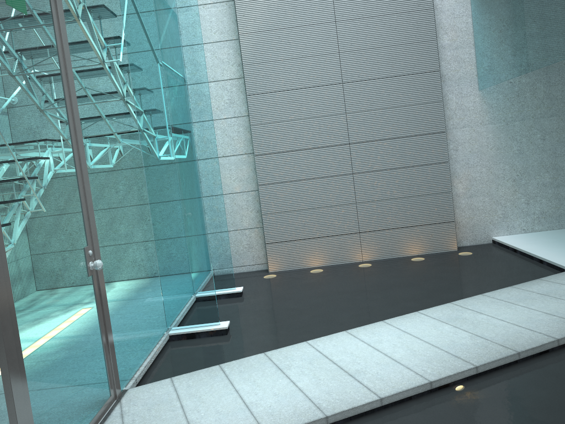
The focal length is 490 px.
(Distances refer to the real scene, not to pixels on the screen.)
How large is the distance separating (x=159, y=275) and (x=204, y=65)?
6.20ft

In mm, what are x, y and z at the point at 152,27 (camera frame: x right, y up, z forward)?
(-883, 1139, 3322)

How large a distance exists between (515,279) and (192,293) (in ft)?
8.27

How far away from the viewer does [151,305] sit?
320 cm

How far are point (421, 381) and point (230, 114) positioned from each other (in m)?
3.63

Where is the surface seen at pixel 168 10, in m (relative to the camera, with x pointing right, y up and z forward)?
(-0.77, 1.25, 3.31)

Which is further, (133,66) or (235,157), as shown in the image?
(235,157)

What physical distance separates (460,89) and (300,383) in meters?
3.87

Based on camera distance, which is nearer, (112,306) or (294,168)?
(112,306)

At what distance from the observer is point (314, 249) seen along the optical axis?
5133 mm

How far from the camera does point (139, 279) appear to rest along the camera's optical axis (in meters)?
3.05

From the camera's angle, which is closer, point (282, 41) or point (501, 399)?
point (501, 399)

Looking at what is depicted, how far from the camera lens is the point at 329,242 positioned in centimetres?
512

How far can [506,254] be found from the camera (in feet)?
15.4

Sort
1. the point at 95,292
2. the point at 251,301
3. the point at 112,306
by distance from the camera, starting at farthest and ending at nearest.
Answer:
the point at 251,301 > the point at 112,306 > the point at 95,292

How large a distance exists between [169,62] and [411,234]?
10.1ft

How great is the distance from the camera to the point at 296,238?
514cm

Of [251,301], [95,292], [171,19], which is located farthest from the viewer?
[251,301]

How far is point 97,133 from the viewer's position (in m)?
2.65

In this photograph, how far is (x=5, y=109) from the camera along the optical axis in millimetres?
1822

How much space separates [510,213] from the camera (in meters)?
5.25

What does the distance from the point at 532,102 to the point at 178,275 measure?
13.4 feet

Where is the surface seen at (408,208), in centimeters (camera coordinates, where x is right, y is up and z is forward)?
(131, -14, 509)
